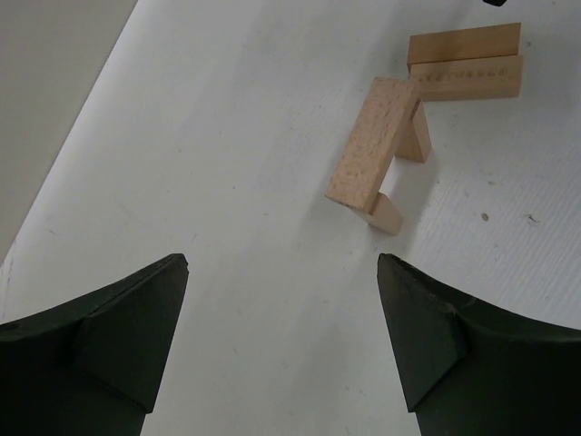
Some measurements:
What's the camera's distance to the arch @ (374, 145)? Answer in m. A rough figure will do.
0.19

What's the camera's distance to the spot at (552, 392)? Answer in m. A rough figure will do.
0.05

What's the camera's distance to the spot at (82, 81)? Answer in m. A rough figure will do.
0.45

What's the camera's distance to the spot at (181, 21)? Answer in m. A rough figure will do.
0.42

What's the camera's distance to the spot at (250, 22)? Answer in m. A rough figure will do.
0.37

What's the camera's distance to the spot at (211, 285)? Answer in m. A rough figure will do.
0.33

dist the spot at (552, 392) to the spot at (169, 281)? Answer in m. A rough figure will do.
0.12

From where the camera stands, is the spot at (142, 19) or the spot at (169, 281) closer?
spot at (169, 281)

